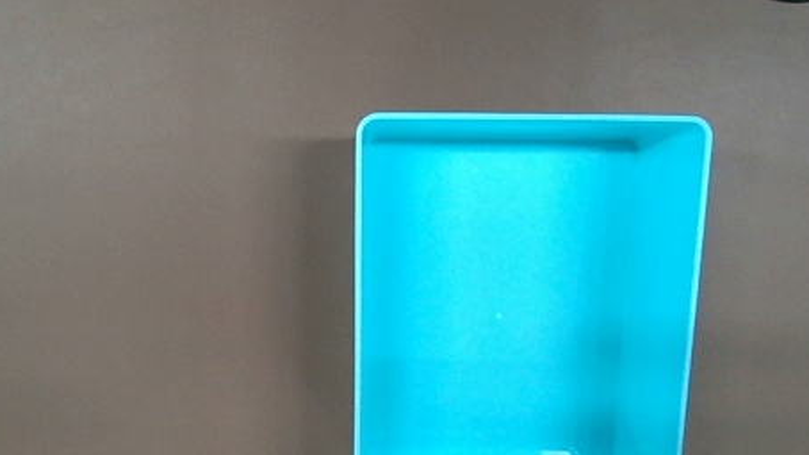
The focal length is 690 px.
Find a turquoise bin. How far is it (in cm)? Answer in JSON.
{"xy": [530, 243], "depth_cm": 57.4}
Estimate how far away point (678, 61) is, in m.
0.548
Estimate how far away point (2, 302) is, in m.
0.584
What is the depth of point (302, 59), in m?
0.548
